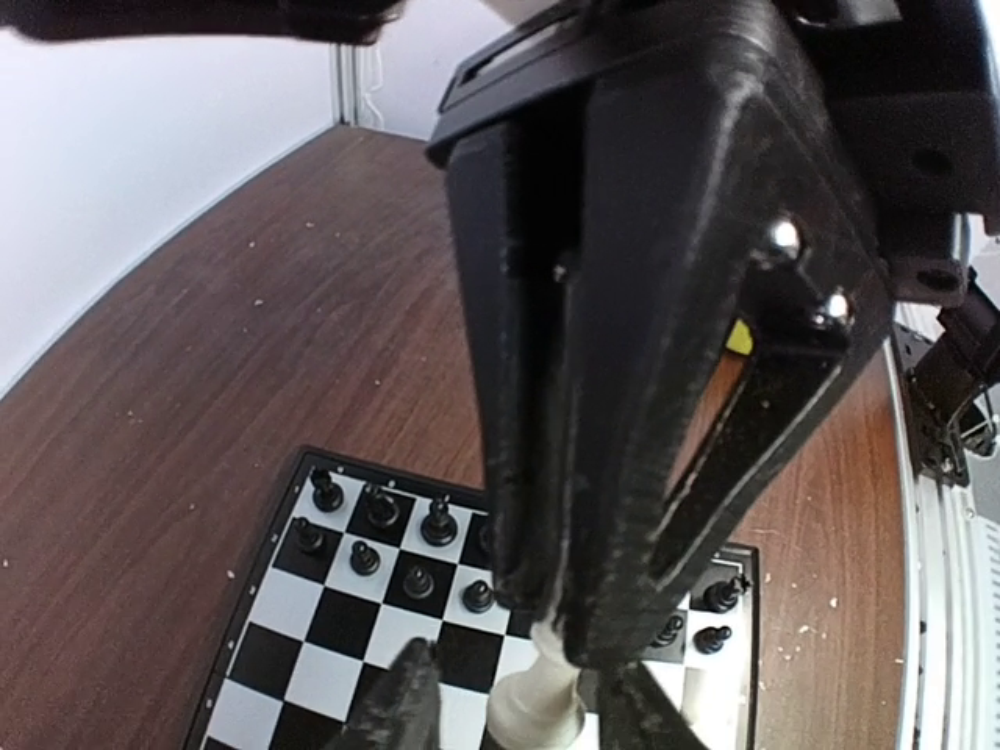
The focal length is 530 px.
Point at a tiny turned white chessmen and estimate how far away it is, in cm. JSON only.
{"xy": [533, 707], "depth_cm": 8.8}
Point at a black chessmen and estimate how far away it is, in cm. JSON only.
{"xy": [439, 527], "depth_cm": 26.2}
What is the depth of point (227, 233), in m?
0.45
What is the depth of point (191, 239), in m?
0.44
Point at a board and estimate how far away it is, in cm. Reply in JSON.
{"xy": [317, 628], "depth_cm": 23.0}
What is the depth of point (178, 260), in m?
0.41
